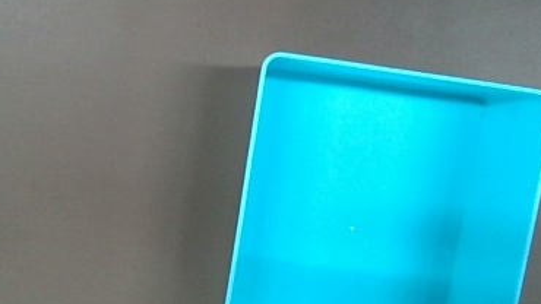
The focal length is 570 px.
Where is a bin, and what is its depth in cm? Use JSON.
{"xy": [531, 208], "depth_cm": 45.8}
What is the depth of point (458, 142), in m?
0.542
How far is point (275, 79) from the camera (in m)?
0.542
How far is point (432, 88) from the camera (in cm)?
50.9
